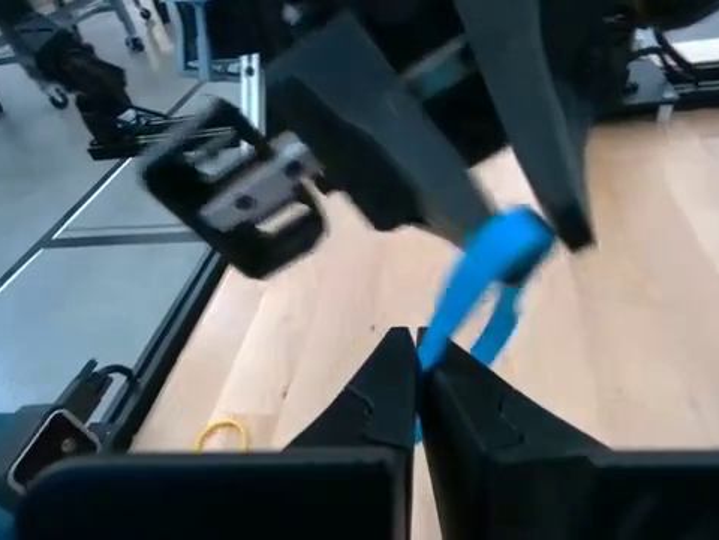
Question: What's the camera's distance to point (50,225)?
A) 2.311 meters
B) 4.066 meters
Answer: A) 2.311 meters

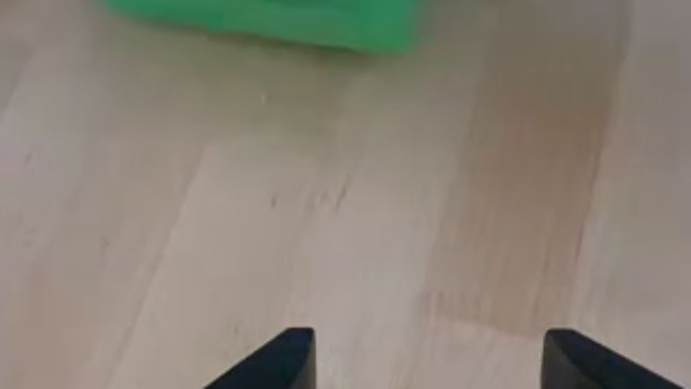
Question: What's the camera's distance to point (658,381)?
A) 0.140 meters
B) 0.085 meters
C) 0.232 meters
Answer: B) 0.085 meters

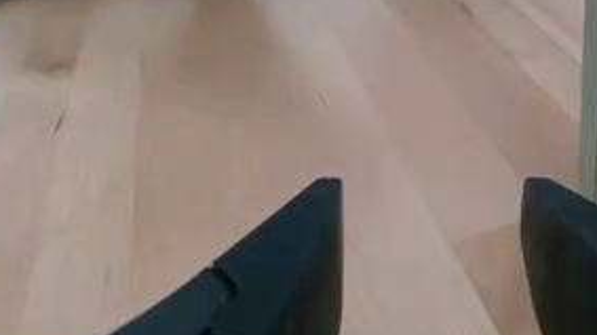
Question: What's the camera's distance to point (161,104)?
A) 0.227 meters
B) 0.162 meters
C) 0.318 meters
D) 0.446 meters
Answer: D) 0.446 meters

